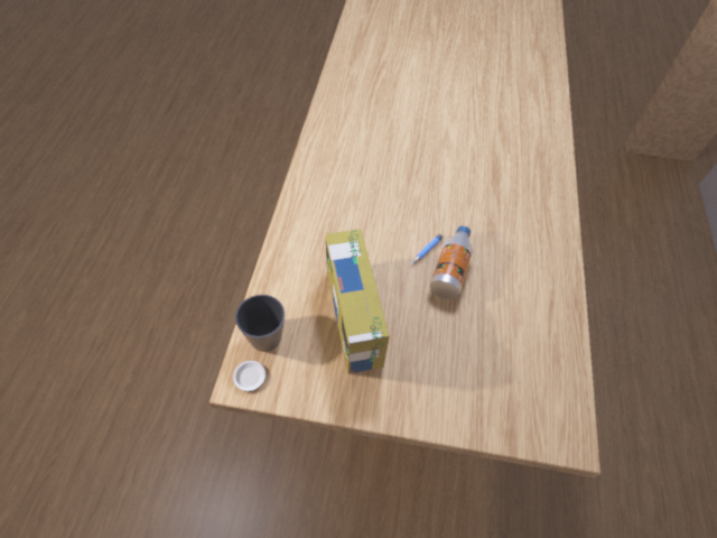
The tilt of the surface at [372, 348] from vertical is 0 degrees.
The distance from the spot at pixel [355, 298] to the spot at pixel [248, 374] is 24 centimetres.
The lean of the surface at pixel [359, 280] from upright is 90 degrees.
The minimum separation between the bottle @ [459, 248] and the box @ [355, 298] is 12 centimetres.
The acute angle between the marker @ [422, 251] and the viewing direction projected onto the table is 39 degrees.
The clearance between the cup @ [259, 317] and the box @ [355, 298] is 9 centimetres.
